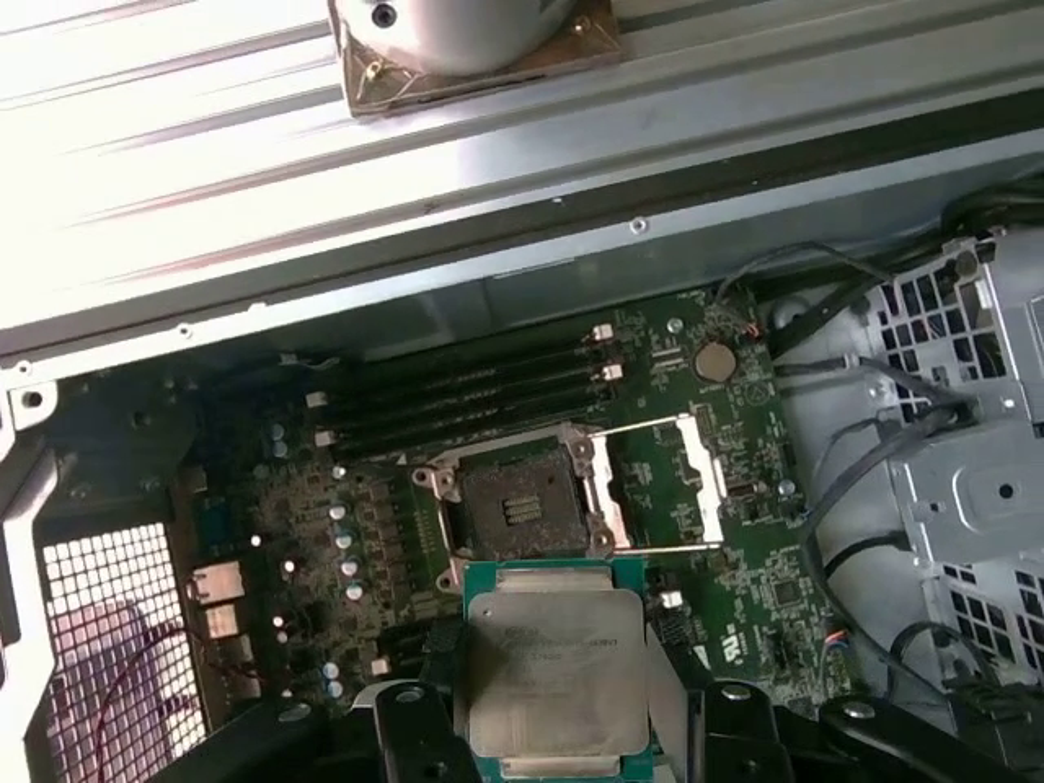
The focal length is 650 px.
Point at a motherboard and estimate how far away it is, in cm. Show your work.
Pixel: (622, 431)
Endpoints: (249, 592), (800, 493)
Span in the image = √((800 − 249)² + (592 − 493)²) = 560 px
Actual span ≈ 28.3 cm
Depth = focal length × actual span / span in the image = 650 × 28.3 / 560 = 32.8 cm
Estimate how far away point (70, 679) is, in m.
0.225
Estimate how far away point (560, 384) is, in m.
0.334
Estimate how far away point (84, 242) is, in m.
0.372
